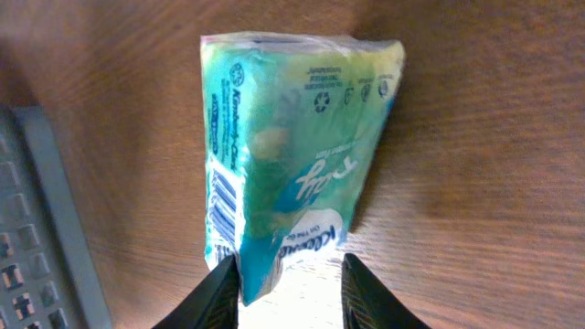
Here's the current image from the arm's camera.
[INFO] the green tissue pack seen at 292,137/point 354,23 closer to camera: The green tissue pack seen at 292,137.
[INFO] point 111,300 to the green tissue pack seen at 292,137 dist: 45.0 centimeters.
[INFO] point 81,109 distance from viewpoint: 28.1 centimeters.
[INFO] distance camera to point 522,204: 8.0 centimeters.
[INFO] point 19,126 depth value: 33.2 centimeters.
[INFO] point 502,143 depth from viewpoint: 8.0 centimeters.
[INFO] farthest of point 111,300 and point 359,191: Point 111,300.
